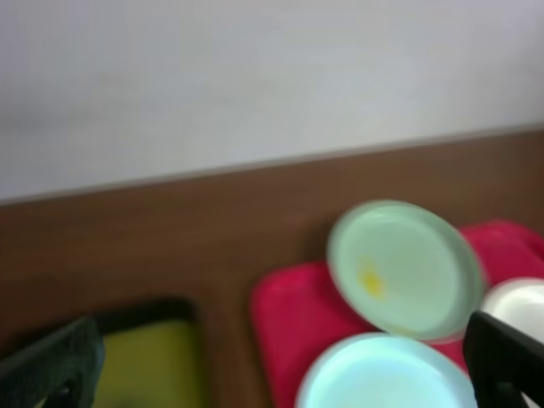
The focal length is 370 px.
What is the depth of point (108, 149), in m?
0.53
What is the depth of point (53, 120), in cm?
47.7
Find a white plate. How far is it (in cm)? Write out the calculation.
Location: (379, 372)
Endpoints: (309, 370), (459, 370)
Span in the image = 459 - 309 = 150 px
Real span: about 15.9 cm
Depth = focal length * real span / span in the image = 370 * 15.9 / 150 = 39.2 cm
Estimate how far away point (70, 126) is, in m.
0.49
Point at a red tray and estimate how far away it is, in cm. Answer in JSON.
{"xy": [303, 316], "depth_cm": 42.8}
